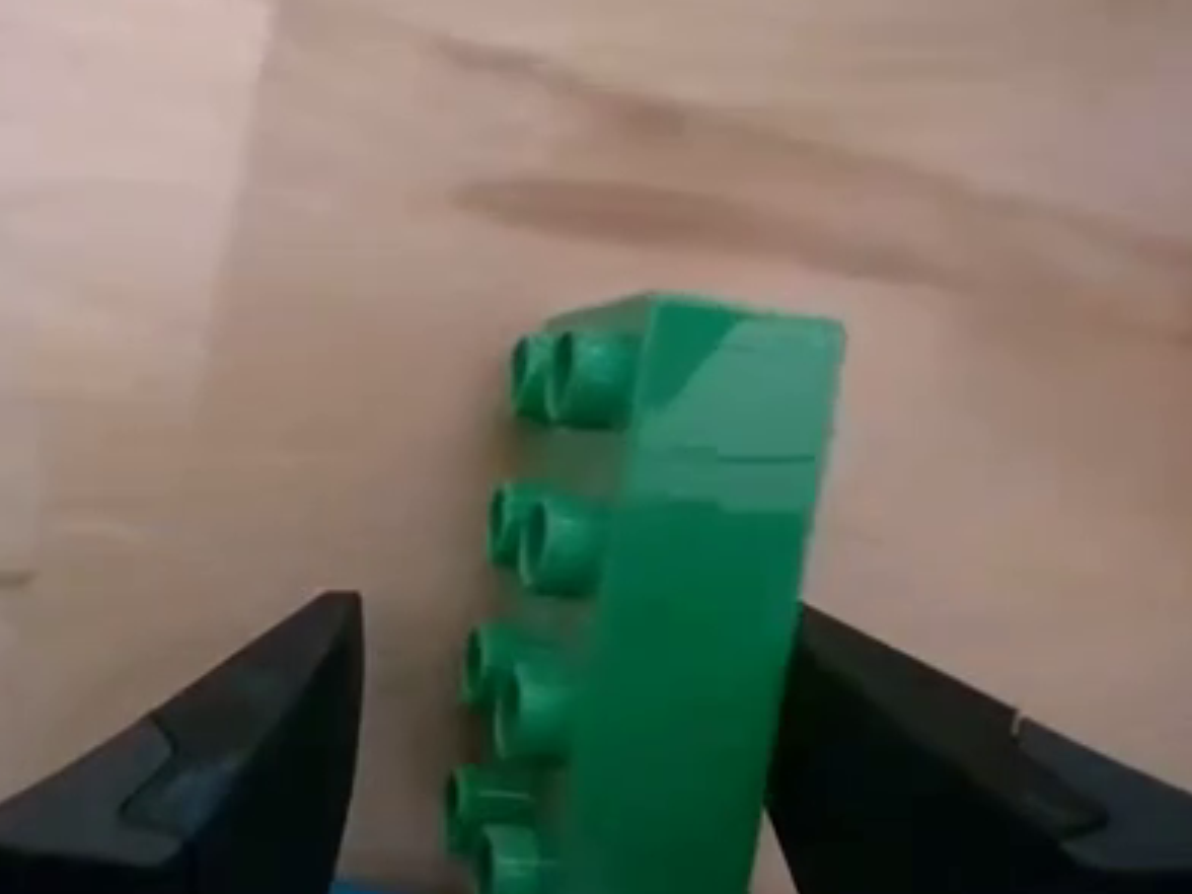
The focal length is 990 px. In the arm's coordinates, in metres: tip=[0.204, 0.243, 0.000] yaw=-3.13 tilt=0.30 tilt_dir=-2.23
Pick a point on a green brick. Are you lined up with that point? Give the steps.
Green brick: at (673, 634)
Where the gripper would land: (576, 638)
Gap right in the image ≈ 0.002 m
Gap up in the image ≈ 0.007 m
Image right, in the arm's axes = (cos(yaw), sin(yaw)) = (cos(-3.13), sin(-3.13)) = (-1.000, -0.012)
Image up, in the arm's axes = (-sin(yaw), cos(yaw)) = (0.012, -1.000)
Move = gap right × image right + gap up × image up = 0.002 × (-1.000, -0.012) + 0.007 × (0.012, -1.000) = (-0.002, -0.007) m
Target = tip + move = (0.204, 0.243) + (-0.002, -0.007) = (0.202, 0.236) m
Length of the move = √((-0.002)² + (-0.007)²) = 0.007 m
Lined up (within 0.02 m)? 0.007 < 0.02, so yes
